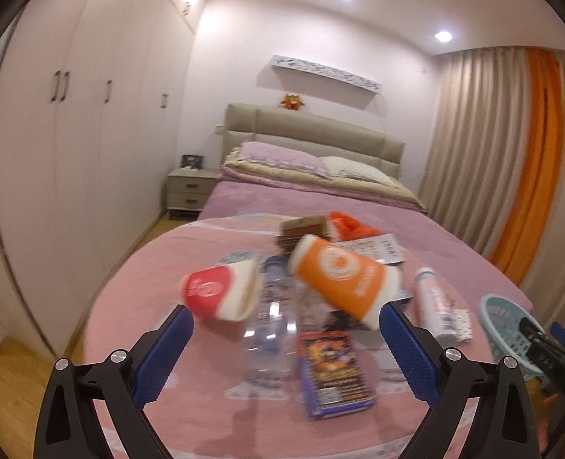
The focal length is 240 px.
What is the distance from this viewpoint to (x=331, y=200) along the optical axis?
1560 millimetres

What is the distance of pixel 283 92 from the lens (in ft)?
6.85

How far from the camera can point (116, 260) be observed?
49.25 inches

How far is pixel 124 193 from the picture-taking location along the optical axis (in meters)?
1.28

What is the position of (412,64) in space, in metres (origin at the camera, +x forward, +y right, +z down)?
(2.000, 1.548, -2.030)

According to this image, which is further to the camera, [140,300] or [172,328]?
[140,300]

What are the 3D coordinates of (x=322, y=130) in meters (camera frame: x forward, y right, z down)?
(2.115, 0.379, -0.966)

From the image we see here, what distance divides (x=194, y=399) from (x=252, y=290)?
0.411 feet

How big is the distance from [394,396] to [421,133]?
3019mm

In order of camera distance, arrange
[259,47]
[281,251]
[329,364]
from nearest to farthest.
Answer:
[329,364]
[281,251]
[259,47]

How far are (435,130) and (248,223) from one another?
2.89 meters

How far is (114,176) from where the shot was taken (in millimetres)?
1106

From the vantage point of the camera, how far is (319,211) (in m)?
1.30

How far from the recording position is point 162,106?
1556mm

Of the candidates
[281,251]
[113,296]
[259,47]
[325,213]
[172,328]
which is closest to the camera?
[172,328]

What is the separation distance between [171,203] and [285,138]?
4.051ft

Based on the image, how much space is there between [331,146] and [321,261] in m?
2.17

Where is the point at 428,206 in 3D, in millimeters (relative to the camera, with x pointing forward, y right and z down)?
(2395, 1722, -290)

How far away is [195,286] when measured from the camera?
22.5cm

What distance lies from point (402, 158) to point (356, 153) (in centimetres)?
71.8

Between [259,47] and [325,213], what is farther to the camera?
[259,47]

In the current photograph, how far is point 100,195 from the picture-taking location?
3.240ft

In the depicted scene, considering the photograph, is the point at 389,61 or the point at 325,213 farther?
the point at 389,61
